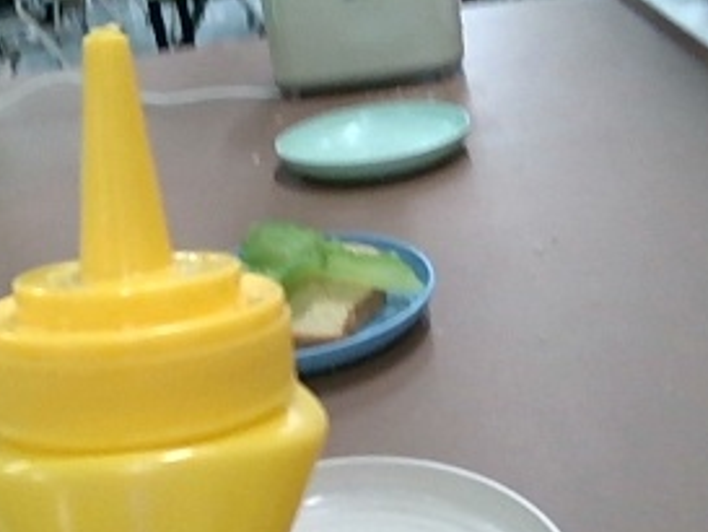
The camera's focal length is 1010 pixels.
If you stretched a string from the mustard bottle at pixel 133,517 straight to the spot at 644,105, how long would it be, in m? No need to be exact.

1.06 metres

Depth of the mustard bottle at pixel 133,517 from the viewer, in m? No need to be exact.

0.10 metres

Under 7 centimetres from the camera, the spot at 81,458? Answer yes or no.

no

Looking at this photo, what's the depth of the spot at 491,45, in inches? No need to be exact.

57 inches

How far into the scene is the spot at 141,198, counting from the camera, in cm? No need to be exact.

11 centimetres

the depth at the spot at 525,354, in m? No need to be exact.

0.64 metres

